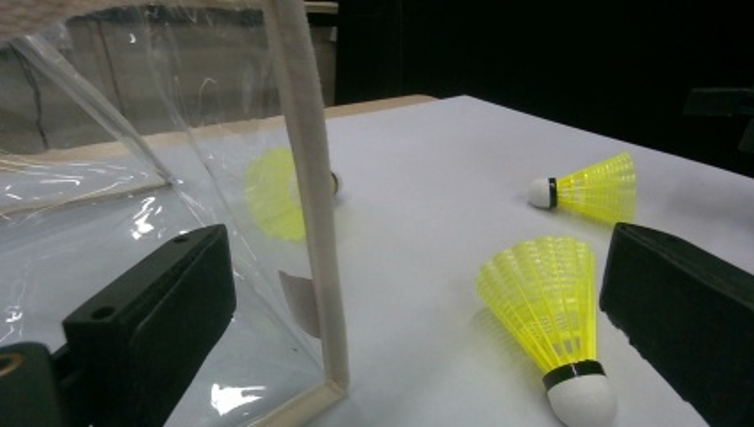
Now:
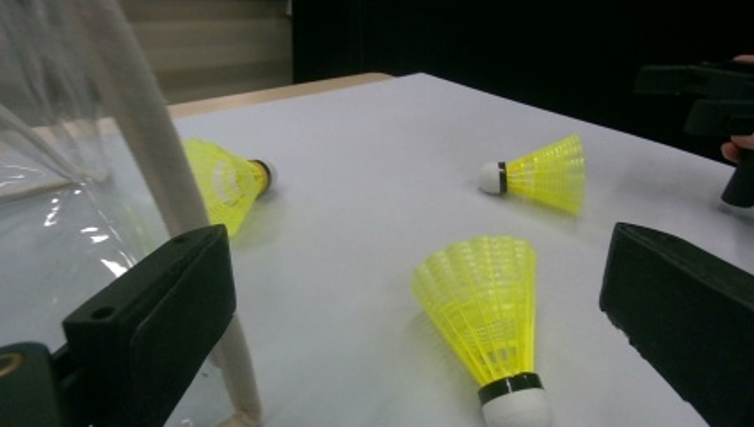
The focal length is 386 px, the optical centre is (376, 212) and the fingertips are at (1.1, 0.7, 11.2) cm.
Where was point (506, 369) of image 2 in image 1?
[571, 357]
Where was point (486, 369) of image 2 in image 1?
[551, 356]
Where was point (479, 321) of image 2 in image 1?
[545, 312]
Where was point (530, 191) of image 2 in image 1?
[580, 205]
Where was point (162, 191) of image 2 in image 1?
[305, 178]
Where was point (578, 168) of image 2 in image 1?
[629, 184]
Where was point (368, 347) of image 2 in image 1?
[437, 337]
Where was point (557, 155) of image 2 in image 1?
[608, 172]
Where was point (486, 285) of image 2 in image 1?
[551, 280]
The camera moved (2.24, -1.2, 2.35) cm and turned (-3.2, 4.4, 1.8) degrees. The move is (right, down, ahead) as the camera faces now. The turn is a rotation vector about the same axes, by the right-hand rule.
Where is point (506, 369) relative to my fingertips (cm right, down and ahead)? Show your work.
Match in image 1: (571, 357)
Lens distortion: small
Corrected for the turn = (571, 357) rotated by (3.2, -4.4, -1.8) degrees = (536, 323)
Disparity in y = 323 - 369 = -46 px
Pixels from centre = 323 - 212 = 111 px
Depth = (focal length * move down - pixels from centre * move ahead) / disparity = (386 * (-1.2) - 111 * 2.35) / (-46) = (-463.2 - 260.85) / (-46) = -724.05 / (-46) = 15.7 cm
Right of the camera = (x - centre x) * depth / focal length = (506 - 376) * 15.7 / 386 = 5.3 cm
Down from the camera = (y - centre y) * depth / focal length = (369 - 212) * 15.7 / 386 = 6.4 cm
From the fingertips = (right, down, depth) - fingertips = (5.3, 6.4, 15.7) - (1.1, 0.7, 11.2) = (4.2, 5.7, 4.5) cm
Would closing now pinch that exact spot? no
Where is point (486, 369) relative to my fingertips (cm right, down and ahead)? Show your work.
Match in image 1: (551, 356)
Lens distortion: small
Corrected for the turn = (551, 356) rotated by (3.2, -4.4, -1.8) degrees = (517, 323)
Disparity in y = 323 - 369 = -46 px
Pixels from centre = 323 - 212 = 111 px
Depth = (focal length * move down - pixels from centre * move ahead) / disparity = (386 * (-1.2) - 111 * 2.35) / (-46) = (-463.2 - 260.85) / (-46) = -724.05 / (-46) = 15.7 cm
Right of the camera = (x - centre x) * depth / focal length = (486 - 376) * 15.7 / 386 = 4.5 cm
Down from the camera = (y - centre y) * depth / focal length = (369 - 212) * 15.7 / 386 = 6.4 cm
From the fingertips = (right, down, depth) - fingertips = (4.5, 6.4, 15.7) - (1.1, 0.7, 11.2) = (3.4, 5.7, 4.5) cm
Would closing now pinch that exact spot? no
